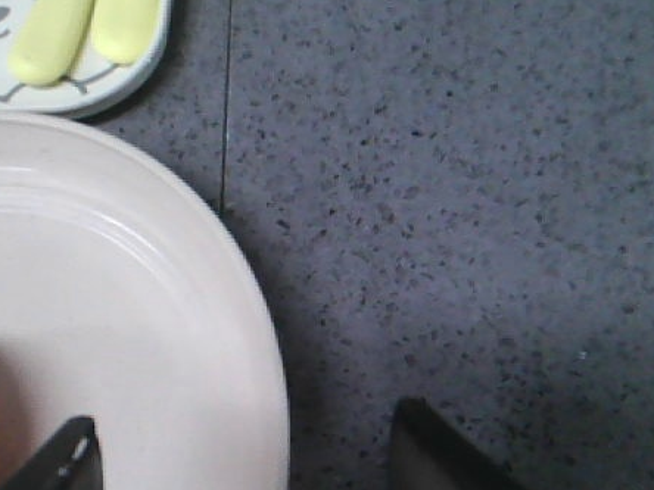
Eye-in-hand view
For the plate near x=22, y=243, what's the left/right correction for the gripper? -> 2.6 inches left to line up with the plate near x=22, y=243.
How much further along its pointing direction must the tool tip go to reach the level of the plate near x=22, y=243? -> That'd be 4.3 inches.
